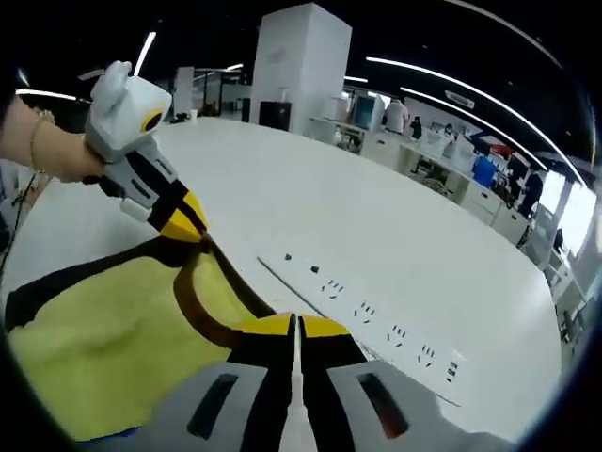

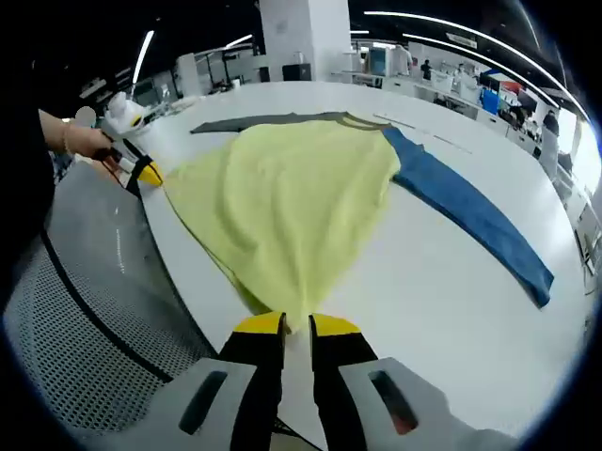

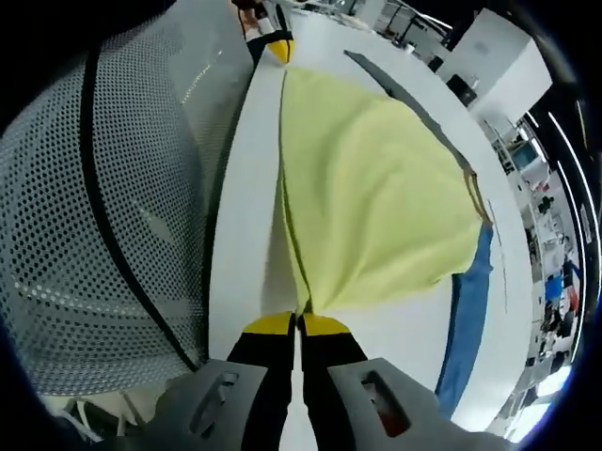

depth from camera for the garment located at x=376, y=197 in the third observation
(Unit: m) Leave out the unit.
0.201
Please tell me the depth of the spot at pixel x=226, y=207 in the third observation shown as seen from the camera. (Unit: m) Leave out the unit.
0.158
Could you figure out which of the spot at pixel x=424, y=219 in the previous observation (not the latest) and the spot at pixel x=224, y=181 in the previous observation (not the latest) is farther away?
spot at pixel x=224, y=181 in the previous observation (not the latest)
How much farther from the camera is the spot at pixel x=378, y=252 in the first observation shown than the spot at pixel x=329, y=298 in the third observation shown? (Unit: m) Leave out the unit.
0.110
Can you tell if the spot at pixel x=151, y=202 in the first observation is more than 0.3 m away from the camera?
no
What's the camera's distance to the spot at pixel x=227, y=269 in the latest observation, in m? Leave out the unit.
0.141
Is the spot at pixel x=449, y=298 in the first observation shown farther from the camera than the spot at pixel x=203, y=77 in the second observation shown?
no
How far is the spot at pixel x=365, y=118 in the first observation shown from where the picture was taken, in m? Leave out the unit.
1.745
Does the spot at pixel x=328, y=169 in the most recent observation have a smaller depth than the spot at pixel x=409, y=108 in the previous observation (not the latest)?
yes
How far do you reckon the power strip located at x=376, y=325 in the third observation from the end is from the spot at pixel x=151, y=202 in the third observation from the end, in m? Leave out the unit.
0.250
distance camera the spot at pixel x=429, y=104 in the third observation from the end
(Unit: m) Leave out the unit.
3.839
